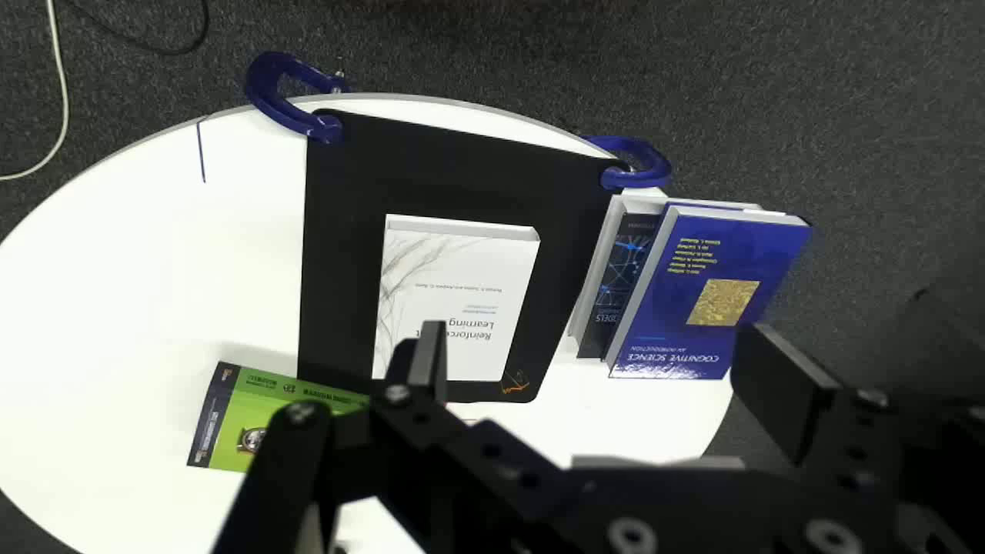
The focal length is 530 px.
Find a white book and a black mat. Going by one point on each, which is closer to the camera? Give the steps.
White book: at (454, 308), depth ≈ 66.9 cm
Black mat: at (461, 170), depth ≈ 60.2 cm
Comparison: 60.2 < 66.9
Closer: black mat
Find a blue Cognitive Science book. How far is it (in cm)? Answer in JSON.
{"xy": [692, 308], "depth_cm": 68.9}
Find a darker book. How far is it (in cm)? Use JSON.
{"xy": [619, 284], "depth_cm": 68.3}
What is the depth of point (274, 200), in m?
0.594
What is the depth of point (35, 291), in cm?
61.9
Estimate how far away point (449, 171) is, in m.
0.601
